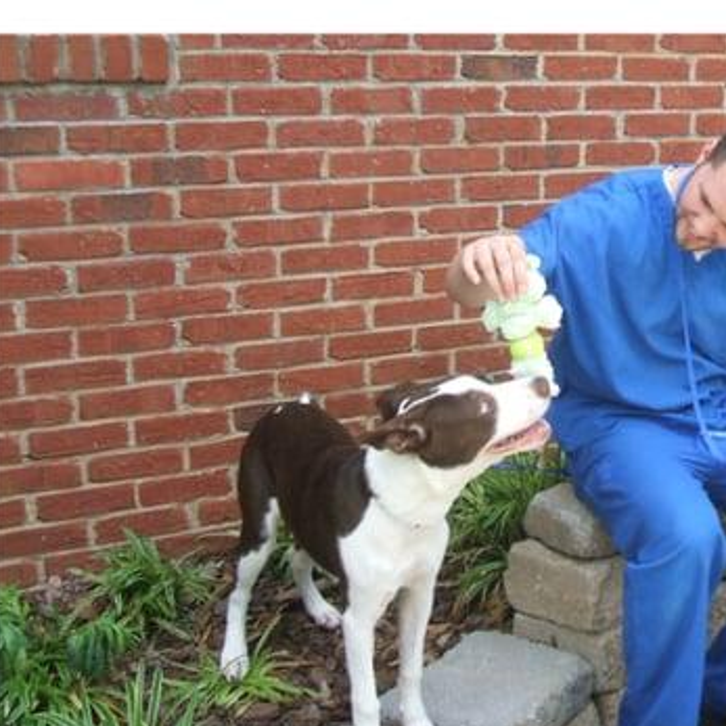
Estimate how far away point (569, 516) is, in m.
3.363
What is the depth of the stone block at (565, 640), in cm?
339.6
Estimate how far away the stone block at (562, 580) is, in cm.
338.3
